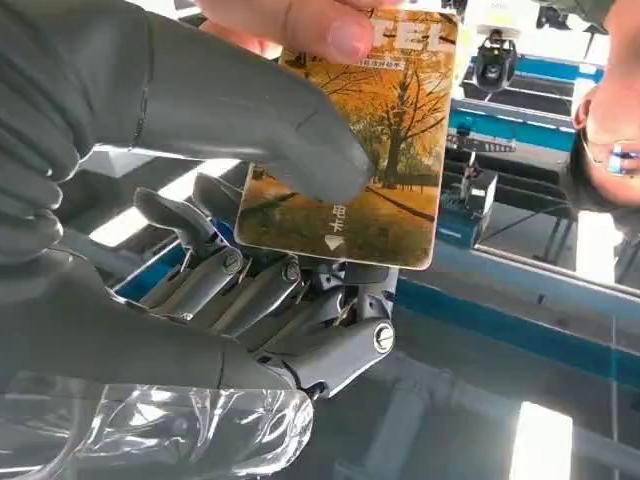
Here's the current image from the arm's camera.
By my estimate, the surface at x=413, y=378 is 7.9 ft from the camera.
Along the optical axis, the surface at x=106, y=171 is offset behind the surface at x=473, y=229 by 4.8 ft.
The camera is separated from the surface at x=460, y=388 by 7.7 ft.
A string stretched from the surface at x=423, y=401 to the surface at x=473, y=229 would measure 3.2 ft.
Along the camera's viewing axis, the surface at x=423, y=401 is 7.5 ft out.
The vector from the surface at x=413, y=378 to the surface at x=160, y=263 has a length of 5.3 ft.
The surface at x=160, y=263 has a depth from the camera of 8.6 ft.
